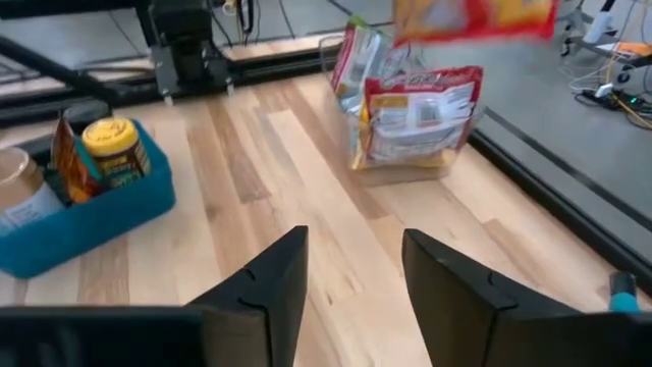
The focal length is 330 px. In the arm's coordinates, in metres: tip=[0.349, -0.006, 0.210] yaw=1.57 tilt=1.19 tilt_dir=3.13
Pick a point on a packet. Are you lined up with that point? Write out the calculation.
Packet: pixel (420, 113)
Where the gripper would land, going straight down: below the picture
Error right in the picture ≈ 0.098 m
Error up in the picture ≈ 0.262 m
Picture right, in the arm's axes = (cos(yaw), sin(yaw)) = (cos(1.57), sin(1.57)) = (0.001, 1.000)
Picture up, in the arm's axes = (-sin(yaw), cos(yaw)) = (-1.000, 0.001)
Move = error right * picture right + error up * picture up = 0.098 * (0.001, 1.000) + 0.262 * (-1.000, 0.001) = (-0.262, 0.098) m
New position = tip + move = (0.349, -0.006) + (-0.262, 0.098) = (0.087, 0.092) m
Distance to move = sqrt((-0.262)^2 + 0.098^2) = 0.280 m
Lined up (within 0.02 m)? 0.280 >= 0.02, so no
